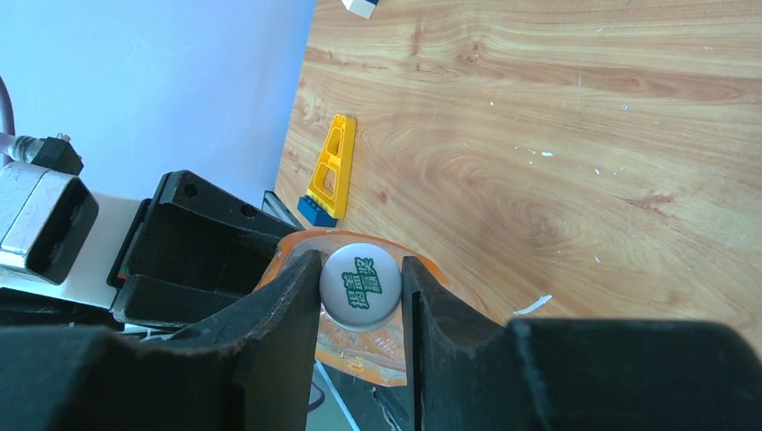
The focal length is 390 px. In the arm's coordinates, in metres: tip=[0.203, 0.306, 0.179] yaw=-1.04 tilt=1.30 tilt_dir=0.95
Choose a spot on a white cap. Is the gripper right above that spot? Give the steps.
White cap: at (360, 278)
Going straight down, the gripper lands at: (585, 270)
Offset right in the picture ≈ 0.014 m (measured parallel to the ground, though from here the point appears left of the landing spot)
Offset up in the picture ≈ -0.008 m
Picture right, in the arm's axes = (cos(yaw), sin(yaw)) = (cos(-1.04), sin(-1.04)) = (0.506, -0.862)
Picture up, in the arm's axes = (-sin(yaw), cos(yaw)) = (0.862, 0.506)
Move = offset right × picture right + offset up × picture up = 0.014 × (0.506, -0.862) + (-0.008) × (0.862, 0.506) = (0.000, -0.016) m
Target = tip + move = (0.203, 0.306) + (0.000, -0.016) = (0.203, 0.290) m
Distance to move = √(0.000² + (-0.016)²) = 0.016 m
Lined up (within 0.02 m)? 0.016 < 0.02, so yes
